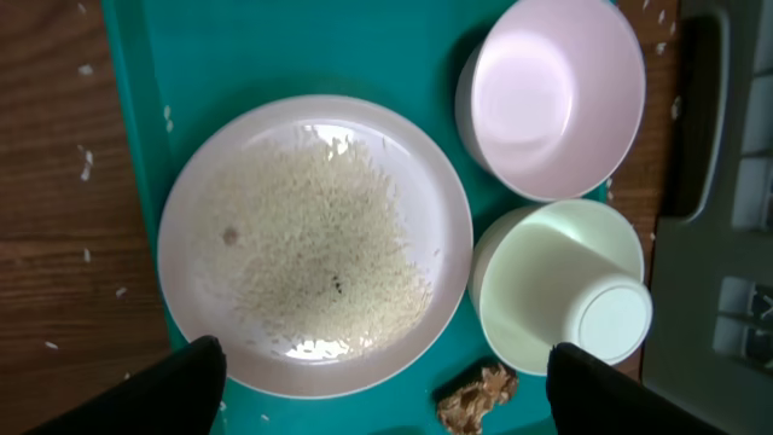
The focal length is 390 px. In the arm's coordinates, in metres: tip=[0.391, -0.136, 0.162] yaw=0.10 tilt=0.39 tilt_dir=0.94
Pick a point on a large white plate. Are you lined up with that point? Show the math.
Large white plate: pixel (314, 242)
Spot straight below the gripper: (317, 230)
Error right in the image ≈ -0.002 m
Error up in the image ≈ -0.007 m
Image right, in the arm's axes = (cos(yaw), sin(yaw)) = (cos(0.10), sin(0.10)) = (0.995, 0.100)
Image up, in the arm's axes = (-sin(yaw), cos(yaw)) = (-0.100, 0.995)
Move = error right × image right + error up × image up = -0.002 × (0.995, 0.100) + (-0.007) × (-0.100, 0.995) = (-0.001, -0.007) m
Goal = tip + move = (0.391, -0.136) + (-0.001, -0.007) = (0.390, -0.143) m
Length of the move = √((-0.001)² + (-0.007)²) = 0.007 m
Lined up (within 0.02 m)? 0.007 < 0.02, so yes
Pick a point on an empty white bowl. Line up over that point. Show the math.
Empty white bowl: pixel (556, 97)
Spot straight below the gripper: (317, 230)
Error right in the image ≈ 0.162 m
Error up in the image ≈ 0.088 m
Image right, in the arm's axes = (cos(yaw), sin(yaw)) = (cos(0.10), sin(0.10)) = (0.995, 0.100)
Image up, in the arm's axes = (-sin(yaw), cos(yaw)) = (-0.100, 0.995)
Move = error right × image right + error up × image up = 0.162 × (0.995, 0.100) + 0.088 × (-0.100, 0.995) = (0.152, 0.104) m
Goal = tip + move = (0.391, -0.136) + (0.152, 0.104) = (0.543, -0.032) m
Length of the move = √(0.152² + 0.104²) = 0.184 m
Already lined up (within 0.02 m)? 0.184 ≥ 0.02, so no
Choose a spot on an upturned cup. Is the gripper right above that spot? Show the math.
Upturned cup: pixel (610, 320)
Spot straight below the gripper: (317, 230)
Error right in the image ≈ 0.149 m
Error up in the image ≈ -0.040 m
Image right, in the arm's axes = (cos(yaw), sin(yaw)) = (cos(0.10), sin(0.10)) = (0.995, 0.100)
Image up, in the arm's axes = (-sin(yaw), cos(yaw)) = (-0.100, 0.995)
Move = error right × image right + error up × image up = 0.149 × (0.995, 0.100) + (-0.040) × (-0.100, 0.995) = (0.152, -0.025) m
Goal = tip + move = (0.391, -0.136) + (0.152, -0.025) = (0.543, -0.161) m
Length of the move = √(0.152² + (-0.025)²) = 0.154 m
Lined up (within 0.02 m)? 0.154 ≥ 0.02, so no
